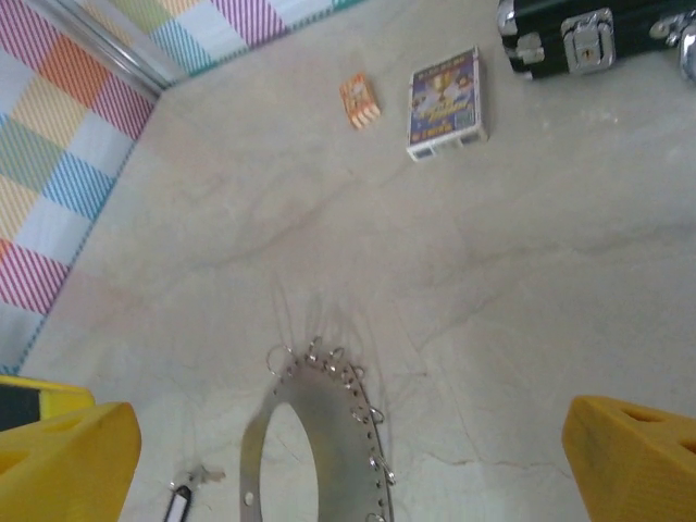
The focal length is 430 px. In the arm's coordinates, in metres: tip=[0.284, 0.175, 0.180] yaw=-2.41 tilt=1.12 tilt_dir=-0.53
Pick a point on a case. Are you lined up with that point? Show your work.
Case: pixel (551, 37)
Where the gripper would land if it went straight down: (529, 485)
Gap right in the picture: about 0.082 m
Gap up in the picture: about 0.246 m
Picture right, in the arm's axes = (cos(yaw), sin(yaw)) = (cos(-2.41), sin(-2.41)) = (-0.744, -0.668)
Picture up, in the arm's axes = (-sin(yaw), cos(yaw)) = (0.668, -0.744)
Move = gap right * picture right + gap up * picture up = 0.082 * (-0.744, -0.668) + 0.246 * (0.668, -0.744) = (0.103, -0.238) m
Goal = tip + move = (0.284, 0.175) + (0.103, -0.238) = (0.387, -0.063) m
Distance to move = sqrt(0.103^2 + (-0.238)^2) = 0.259 m
Lined up (within 0.02 m)? 0.259 >= 0.02, so no
